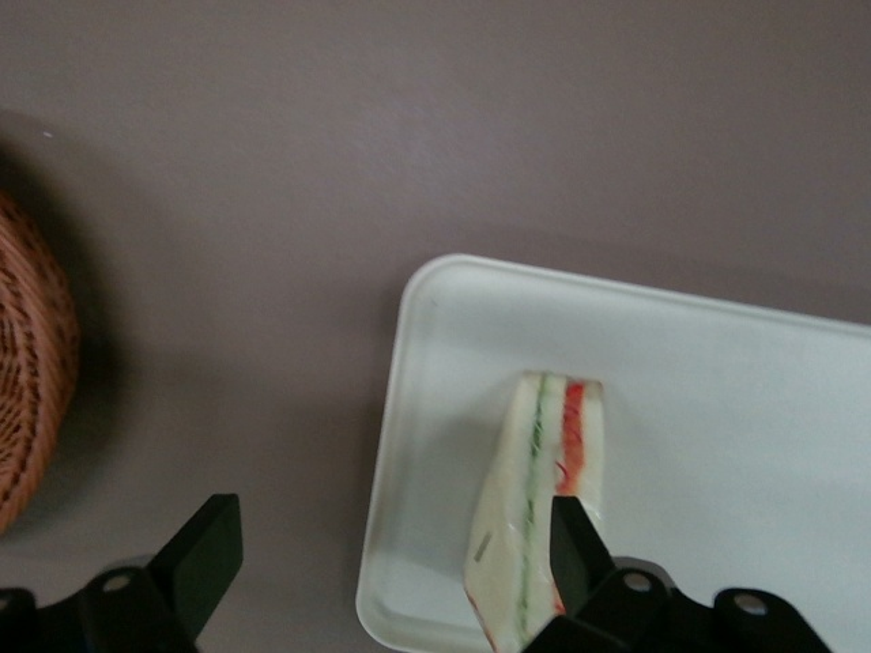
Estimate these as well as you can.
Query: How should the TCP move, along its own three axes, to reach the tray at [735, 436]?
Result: 19.1 centimetres right, then 3.4 centimetres down, then 14.8 centimetres forward
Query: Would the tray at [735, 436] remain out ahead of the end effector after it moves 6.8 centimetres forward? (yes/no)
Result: Yes
